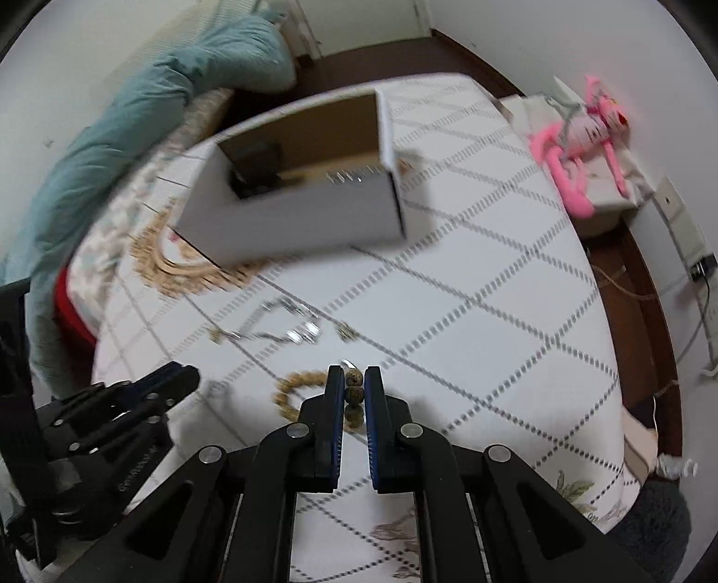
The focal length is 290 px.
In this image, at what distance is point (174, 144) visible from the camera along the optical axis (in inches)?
19.24

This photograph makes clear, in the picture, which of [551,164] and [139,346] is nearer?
[139,346]

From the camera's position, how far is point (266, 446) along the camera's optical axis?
64 millimetres

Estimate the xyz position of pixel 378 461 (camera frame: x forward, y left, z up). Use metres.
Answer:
(0.064, -0.005, -0.044)

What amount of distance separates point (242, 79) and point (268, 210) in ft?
3.053

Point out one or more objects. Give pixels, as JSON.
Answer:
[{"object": "wooden bead bracelet", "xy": [354, 395]}, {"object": "pink plush toy", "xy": [582, 136]}]

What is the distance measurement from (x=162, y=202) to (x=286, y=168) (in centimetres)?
24.8

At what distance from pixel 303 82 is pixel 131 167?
1439 millimetres

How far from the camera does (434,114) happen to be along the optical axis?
0.278 meters

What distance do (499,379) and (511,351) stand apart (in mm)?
20

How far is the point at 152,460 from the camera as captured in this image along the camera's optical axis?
86mm

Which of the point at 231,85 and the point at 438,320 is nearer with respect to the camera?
the point at 438,320

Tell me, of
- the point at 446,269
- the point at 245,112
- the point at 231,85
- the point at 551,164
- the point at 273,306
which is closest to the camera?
the point at 446,269

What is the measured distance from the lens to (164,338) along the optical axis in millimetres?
237

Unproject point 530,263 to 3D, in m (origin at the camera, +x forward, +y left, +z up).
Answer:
(0.180, -0.124, 0.021)

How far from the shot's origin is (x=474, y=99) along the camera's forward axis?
279mm

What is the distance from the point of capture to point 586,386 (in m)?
0.135

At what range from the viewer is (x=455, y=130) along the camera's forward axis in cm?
25.8
